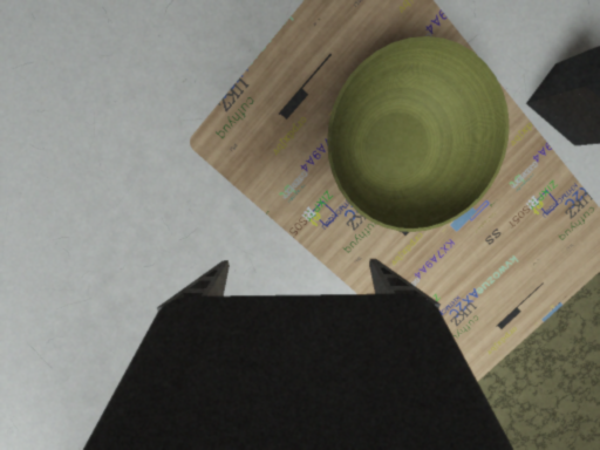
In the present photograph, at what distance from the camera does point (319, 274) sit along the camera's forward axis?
0.952 feet

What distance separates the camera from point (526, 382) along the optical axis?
112.2 cm

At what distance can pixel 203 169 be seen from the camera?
26.1 centimetres

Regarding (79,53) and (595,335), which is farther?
(595,335)

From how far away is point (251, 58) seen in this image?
0.803ft

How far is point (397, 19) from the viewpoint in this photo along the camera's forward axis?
0.246 metres

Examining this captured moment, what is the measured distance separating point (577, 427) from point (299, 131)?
186.8 cm

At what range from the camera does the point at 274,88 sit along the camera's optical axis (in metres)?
0.250

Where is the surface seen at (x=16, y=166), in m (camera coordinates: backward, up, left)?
(-0.250, 0.056, 0.272)

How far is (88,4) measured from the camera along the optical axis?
22.9 cm

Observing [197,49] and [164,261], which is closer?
[197,49]

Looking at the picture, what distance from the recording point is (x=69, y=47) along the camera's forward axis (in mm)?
234

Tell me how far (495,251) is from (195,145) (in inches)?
13.60

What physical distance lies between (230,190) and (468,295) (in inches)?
11.68

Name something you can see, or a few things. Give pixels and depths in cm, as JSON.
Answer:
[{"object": "bowl", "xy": [417, 134], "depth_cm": 26.3}, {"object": "block", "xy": [572, 97], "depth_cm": 23.1}]

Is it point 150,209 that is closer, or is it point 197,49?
point 197,49

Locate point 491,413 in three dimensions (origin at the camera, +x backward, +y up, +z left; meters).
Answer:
(-0.071, -0.051, -0.052)

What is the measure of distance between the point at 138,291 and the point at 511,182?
0.420 m
